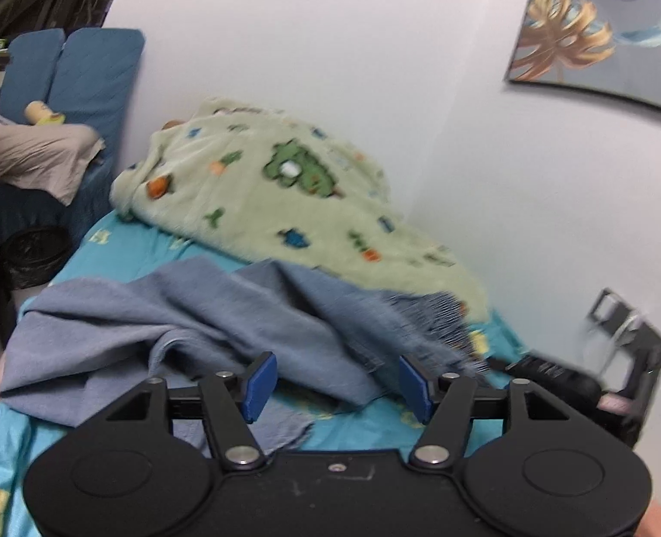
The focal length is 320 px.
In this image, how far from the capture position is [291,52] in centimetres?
94.9

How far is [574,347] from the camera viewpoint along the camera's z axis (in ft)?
1.936

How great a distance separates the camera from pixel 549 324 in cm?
67.7

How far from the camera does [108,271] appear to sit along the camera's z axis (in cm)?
41.3

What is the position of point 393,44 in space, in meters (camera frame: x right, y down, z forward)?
(0.234, -0.870, 1.004)

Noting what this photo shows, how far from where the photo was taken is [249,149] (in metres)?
0.653

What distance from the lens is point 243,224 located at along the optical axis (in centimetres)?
57.1

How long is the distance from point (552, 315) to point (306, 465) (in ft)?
2.772

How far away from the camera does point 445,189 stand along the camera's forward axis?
3.854ft

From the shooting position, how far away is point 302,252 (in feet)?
1.921

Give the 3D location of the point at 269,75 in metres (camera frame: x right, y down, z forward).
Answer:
(-0.216, -0.683, 0.972)

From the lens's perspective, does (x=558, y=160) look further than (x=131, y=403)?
Yes

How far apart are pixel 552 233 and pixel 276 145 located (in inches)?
29.20

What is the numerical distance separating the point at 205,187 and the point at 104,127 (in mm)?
656

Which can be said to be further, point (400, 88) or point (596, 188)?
point (400, 88)

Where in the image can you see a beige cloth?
(42, 158)

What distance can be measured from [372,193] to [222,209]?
1.457 ft
